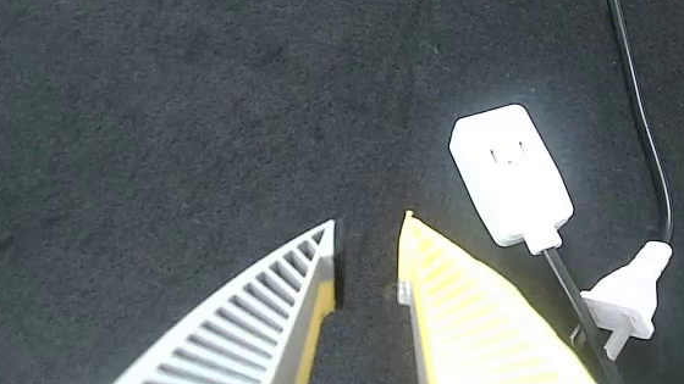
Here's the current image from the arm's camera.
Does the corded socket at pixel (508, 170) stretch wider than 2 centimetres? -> Yes.
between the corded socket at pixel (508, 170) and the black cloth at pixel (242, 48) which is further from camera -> The black cloth.
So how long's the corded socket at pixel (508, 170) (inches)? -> 2.2 inches.
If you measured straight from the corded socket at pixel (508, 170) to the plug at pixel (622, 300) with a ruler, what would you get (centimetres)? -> 5.7 centimetres.
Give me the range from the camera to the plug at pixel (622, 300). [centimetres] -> 18.5 centimetres.
